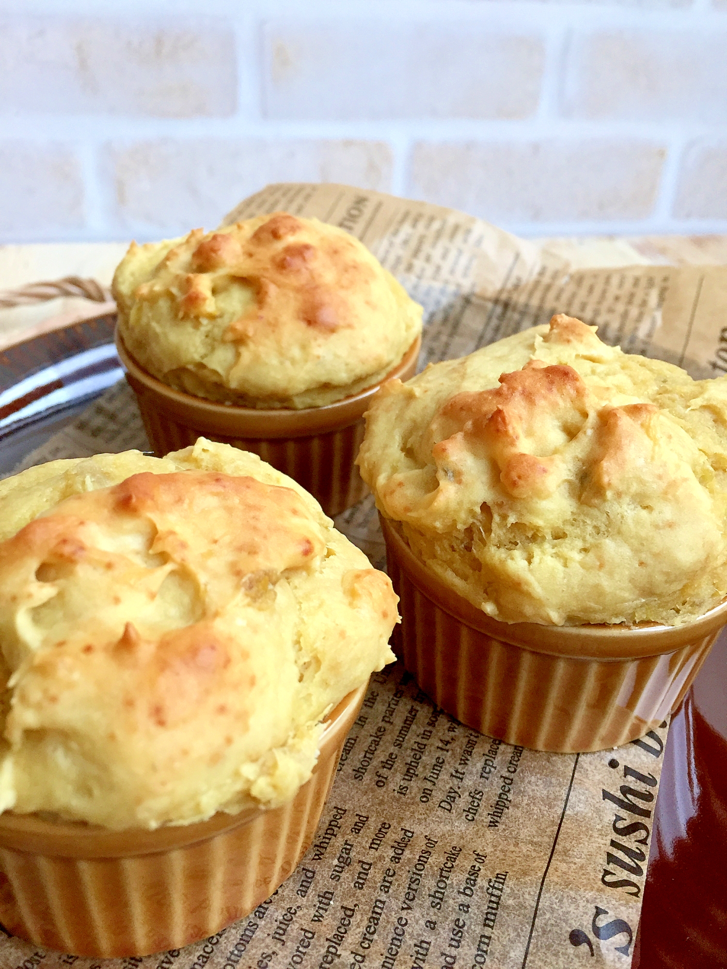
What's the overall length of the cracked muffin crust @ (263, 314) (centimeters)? Roughly 7.3 centimeters.
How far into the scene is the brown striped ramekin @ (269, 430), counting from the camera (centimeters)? Roughly 34.0 centimeters.
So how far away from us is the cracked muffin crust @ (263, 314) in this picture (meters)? Roughly 0.332 meters.
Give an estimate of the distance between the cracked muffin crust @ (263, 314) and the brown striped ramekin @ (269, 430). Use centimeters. Roughly 2.8 centimeters.
